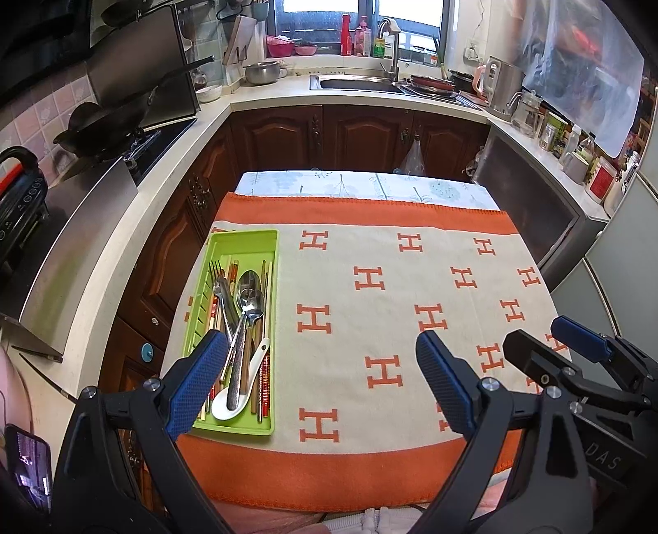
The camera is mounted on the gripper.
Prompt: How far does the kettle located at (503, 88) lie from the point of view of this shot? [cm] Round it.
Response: 73 cm

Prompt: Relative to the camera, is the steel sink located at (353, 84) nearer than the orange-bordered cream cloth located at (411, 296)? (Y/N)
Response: N

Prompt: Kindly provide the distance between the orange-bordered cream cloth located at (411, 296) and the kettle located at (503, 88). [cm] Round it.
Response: 115 cm

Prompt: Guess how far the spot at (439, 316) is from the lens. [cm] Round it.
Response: 35 cm

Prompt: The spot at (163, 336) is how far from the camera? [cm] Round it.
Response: 43 cm

